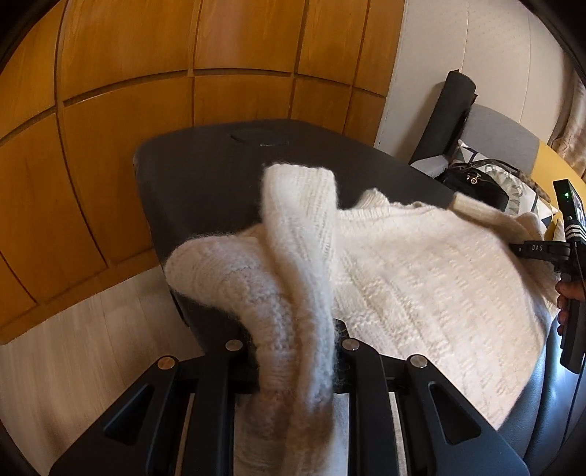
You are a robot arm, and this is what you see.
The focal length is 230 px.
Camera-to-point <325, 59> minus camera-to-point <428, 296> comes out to 550 mm.
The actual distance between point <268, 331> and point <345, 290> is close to 63 mm.
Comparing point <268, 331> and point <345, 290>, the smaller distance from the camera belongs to point <268, 331>.
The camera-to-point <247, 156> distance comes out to 377 mm.
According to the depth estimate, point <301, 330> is 81 mm from the camera.
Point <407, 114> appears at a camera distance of 1056 mm.
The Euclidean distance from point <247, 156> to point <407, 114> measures 1214 mm.
